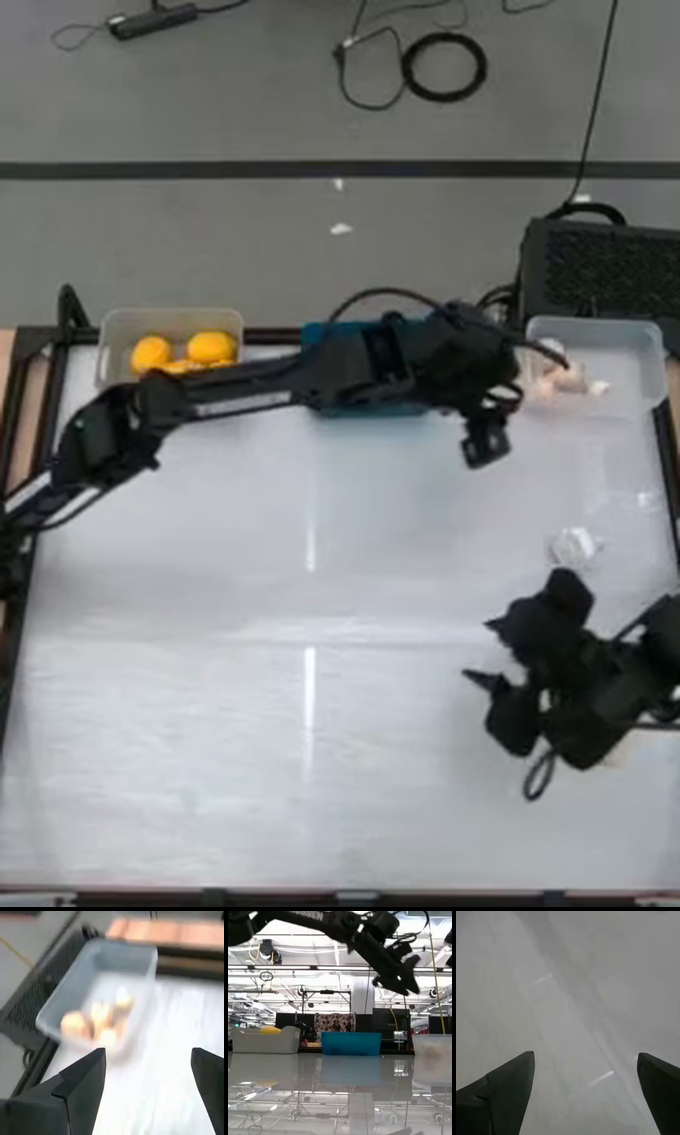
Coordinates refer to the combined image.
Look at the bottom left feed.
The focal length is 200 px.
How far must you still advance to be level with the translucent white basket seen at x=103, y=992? 10.6 inches
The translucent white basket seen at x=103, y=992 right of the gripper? No
